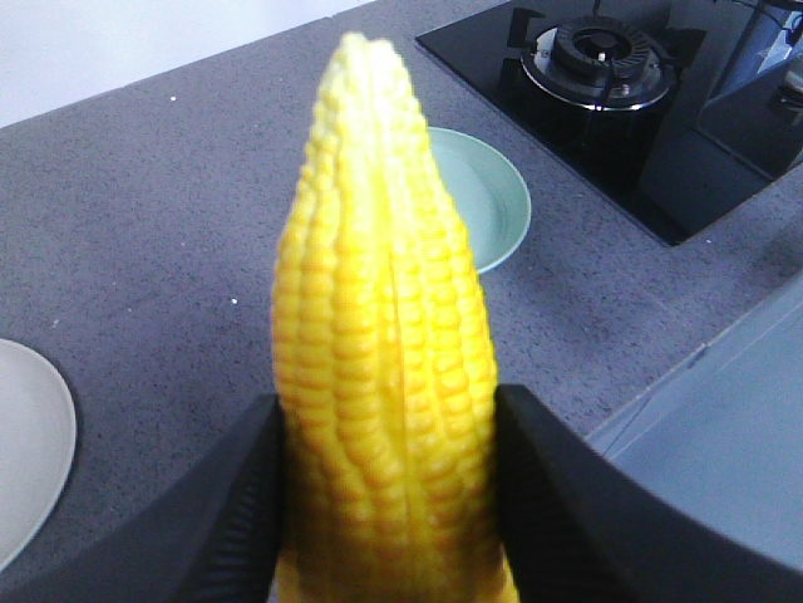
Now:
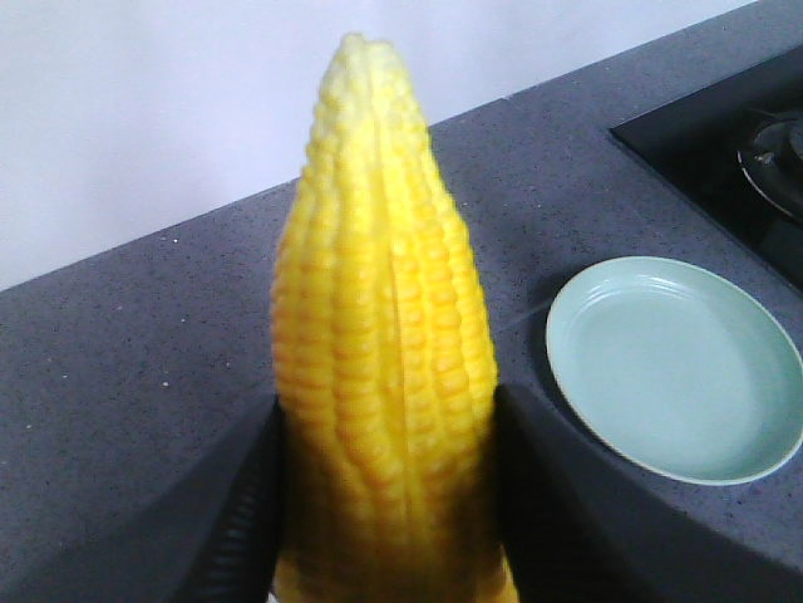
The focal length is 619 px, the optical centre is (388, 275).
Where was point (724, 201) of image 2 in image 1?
[502, 90]
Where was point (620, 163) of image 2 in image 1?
[421, 65]
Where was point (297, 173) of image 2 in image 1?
[131, 80]
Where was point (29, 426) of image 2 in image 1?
out of view
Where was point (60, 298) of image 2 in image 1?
out of view
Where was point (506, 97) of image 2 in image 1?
[330, 16]
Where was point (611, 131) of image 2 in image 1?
[417, 39]
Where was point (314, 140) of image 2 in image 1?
moved
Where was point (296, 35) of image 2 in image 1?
out of view
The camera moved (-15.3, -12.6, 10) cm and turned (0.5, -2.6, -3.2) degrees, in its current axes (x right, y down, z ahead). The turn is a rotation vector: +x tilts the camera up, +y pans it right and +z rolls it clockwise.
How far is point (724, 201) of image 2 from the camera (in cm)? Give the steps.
Same point in image 1: (502, 90)
Lens distortion: small
With the camera's turn undone = (502, 90) rotated by (-0.5, 2.6, 3.2) degrees = (541, 102)
Parallax in x = 541 - 724 = -183 px
Pixels from centre = 541 - 388 = 153 px
Depth = (focal length · move right - pixels from centre · move ahead) / parallax = (619 · (-15.3) - 153 · 10) / (-183) = (-9470.7 - 1530) / (-183) = -11000.7 / (-183) = 60.1 cm
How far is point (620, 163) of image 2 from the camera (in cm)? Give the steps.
Same point in image 1: (421, 65)
Lens distortion: small
With the camera's turn undone = (421, 65) rotated by (-0.5, 2.6, 3.2) degrees = (461, 73)
Parallax in x = 461 - 620 = -159 px
Pixels from centre = 461 - 388 = 73 px
Depth = (focal length · move right - pixels from centre · move ahead) / parallax = (619 · (-15.3) - 73 · 10) / (-159) = (-9470.7 - 730) / (-159) = -10200.7 / (-159) = 64.2 cm
